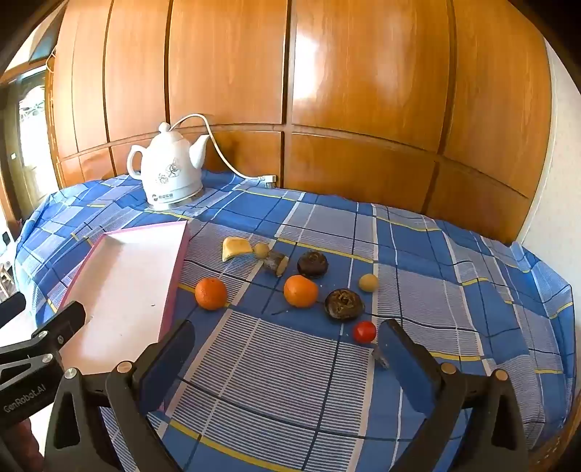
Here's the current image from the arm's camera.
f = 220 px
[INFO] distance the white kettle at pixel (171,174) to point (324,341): 43 centimetres
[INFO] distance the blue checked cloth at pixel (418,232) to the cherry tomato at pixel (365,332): 31 centimetres
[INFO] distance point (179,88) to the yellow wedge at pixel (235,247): 54 centimetres
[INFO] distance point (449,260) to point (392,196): 23 centimetres
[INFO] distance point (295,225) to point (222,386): 30 centimetres
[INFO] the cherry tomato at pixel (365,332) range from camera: 22 centimetres
